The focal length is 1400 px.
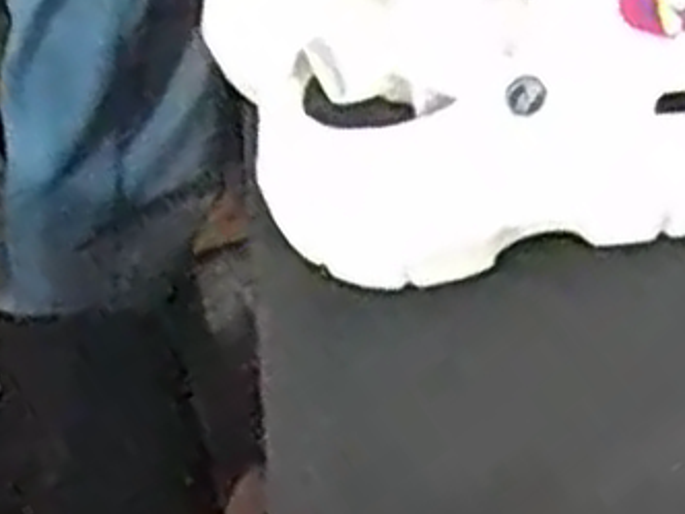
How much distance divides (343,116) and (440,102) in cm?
3.7

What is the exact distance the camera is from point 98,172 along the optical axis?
1118 millimetres

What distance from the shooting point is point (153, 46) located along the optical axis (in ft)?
3.417

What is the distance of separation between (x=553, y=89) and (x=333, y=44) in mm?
81

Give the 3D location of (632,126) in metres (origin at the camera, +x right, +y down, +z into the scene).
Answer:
(0.105, -0.047, 0.514)

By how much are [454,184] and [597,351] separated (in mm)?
80

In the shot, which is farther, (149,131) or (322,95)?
(149,131)

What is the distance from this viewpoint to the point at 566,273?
54.0cm

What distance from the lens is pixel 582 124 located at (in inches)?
19.98

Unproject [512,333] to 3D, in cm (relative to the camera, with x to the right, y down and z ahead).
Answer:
(6.4, 2.9, 53.0)

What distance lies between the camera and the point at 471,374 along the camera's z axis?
1.717 feet

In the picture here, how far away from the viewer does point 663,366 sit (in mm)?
506

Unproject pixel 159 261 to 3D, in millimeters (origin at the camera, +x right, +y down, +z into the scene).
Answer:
(-156, 4, 1194)

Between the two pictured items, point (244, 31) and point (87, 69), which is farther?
point (87, 69)

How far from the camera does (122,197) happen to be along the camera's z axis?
114.3 centimetres

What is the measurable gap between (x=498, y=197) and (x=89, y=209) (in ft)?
2.236

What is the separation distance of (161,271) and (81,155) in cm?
14.3

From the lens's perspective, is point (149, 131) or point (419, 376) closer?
point (419, 376)

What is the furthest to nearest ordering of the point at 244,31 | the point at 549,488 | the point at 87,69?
the point at 87,69 > the point at 244,31 > the point at 549,488

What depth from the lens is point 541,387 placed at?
514mm

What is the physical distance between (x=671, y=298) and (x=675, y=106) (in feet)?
0.232

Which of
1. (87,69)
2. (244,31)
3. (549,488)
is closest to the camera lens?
(549,488)

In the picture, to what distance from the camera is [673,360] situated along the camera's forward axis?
1.664 ft
